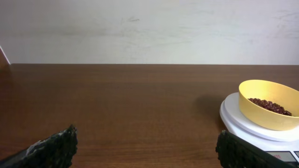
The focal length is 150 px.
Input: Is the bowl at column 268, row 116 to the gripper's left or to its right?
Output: Right
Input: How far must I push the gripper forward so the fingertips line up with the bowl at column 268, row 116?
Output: About 13.3 centimeters
